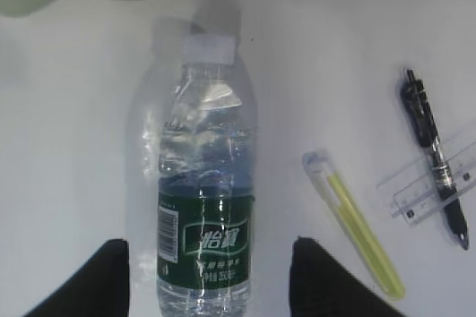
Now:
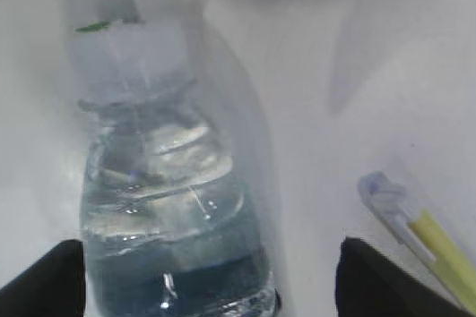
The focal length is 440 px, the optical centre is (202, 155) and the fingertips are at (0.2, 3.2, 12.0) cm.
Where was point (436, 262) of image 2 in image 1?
[340, 207]
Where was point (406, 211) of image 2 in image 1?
[327, 170]
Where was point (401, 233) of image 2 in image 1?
[322, 184]
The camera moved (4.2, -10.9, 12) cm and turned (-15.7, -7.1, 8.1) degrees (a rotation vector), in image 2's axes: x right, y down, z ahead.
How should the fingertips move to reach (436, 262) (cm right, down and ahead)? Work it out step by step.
Match in image 1: (340, 207)
Lens distortion: small
Without the rotation = (340, 207) rotated by (15.7, 7.1, -8.1) degrees = (402, 60)
Disparity in y = 60 - 262 = -202 px
Pixels from centre = 60 - 155 = -95 px
Depth = (focal length * move down - pixels from centre * move ahead) / disparity = (440 * (-10.9) - (-95) * 12) / (-202) = (-4796 - (-1140)) / (-202) = -3656 / (-202) = 18.1 cm
Right of the camera = (x - centre x) * depth / focal length = (436 - 202) * 18.1 / 440 = 9.6 cm
Down from the camera = (y - centre y) * depth / focal length = (262 - 155) * 18.1 / 440 = 4.4 cm
From the fingertips = (right, down, depth) - fingertips = (9.6, 4.4, 18.1) - (0.2, 3.2, 12.0) = (9.4, 1.2, 6.1) cm
Between the fingers? no
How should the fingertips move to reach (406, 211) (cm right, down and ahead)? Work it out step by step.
Match in image 1: (327, 170)
Lens distortion: small
Without the rotation = (327, 170) rotated by (15.7, 7.1, -8.1) degrees = (386, 22)
Disparity in y = 22 - 211 = -189 px
Pixels from centre = 22 - 155 = -133 px
Depth = (focal length * move down - pixels from centre * move ahead) / disparity = (440 * (-10.9) - (-133) * 12) / (-189) = (-4796 - (-1596)) / (-189) = -3200 / (-189) = 16.9 cm
Right of the camera = (x - centre x) * depth / focal length = (406 - 202) * 16.9 / 440 = 7.8 cm
Down from the camera = (y - centre y) * depth / focal length = (211 - 155) * 16.9 / 440 = 2.2 cm
From the fingertips = (right, down, depth) - fingertips = (7.8, 2.2, 16.9) - (0.2, 3.2, 12.0) = (7.6, -1.0, 4.9) cm
Between the fingers? no
